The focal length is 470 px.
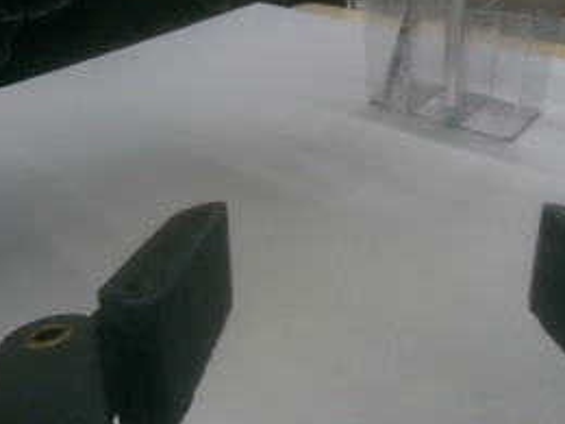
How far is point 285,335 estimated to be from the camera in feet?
0.702

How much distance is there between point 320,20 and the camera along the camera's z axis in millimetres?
581

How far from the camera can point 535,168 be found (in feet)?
0.931

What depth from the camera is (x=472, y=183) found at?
0.919ft

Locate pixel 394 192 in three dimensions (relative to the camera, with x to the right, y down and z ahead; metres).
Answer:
(0.069, -0.012, 0.285)

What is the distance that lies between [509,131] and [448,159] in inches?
1.90

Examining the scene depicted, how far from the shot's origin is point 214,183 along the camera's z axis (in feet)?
1.054

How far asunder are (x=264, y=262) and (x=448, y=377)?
0.364 feet

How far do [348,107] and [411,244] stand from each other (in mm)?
172

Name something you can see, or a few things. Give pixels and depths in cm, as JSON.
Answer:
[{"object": "holder", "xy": [513, 59], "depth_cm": 27.6}]

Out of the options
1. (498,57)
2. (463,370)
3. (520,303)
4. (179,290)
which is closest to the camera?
(179,290)

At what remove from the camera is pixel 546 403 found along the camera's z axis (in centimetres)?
16.8

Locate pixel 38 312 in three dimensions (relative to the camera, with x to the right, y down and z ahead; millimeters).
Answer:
(-120, 49, 251)

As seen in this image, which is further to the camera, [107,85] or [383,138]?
[107,85]

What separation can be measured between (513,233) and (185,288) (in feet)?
0.704

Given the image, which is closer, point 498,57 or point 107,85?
point 498,57

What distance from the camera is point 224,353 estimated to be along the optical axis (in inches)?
8.38

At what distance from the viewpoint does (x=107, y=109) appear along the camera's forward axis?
0.439 metres
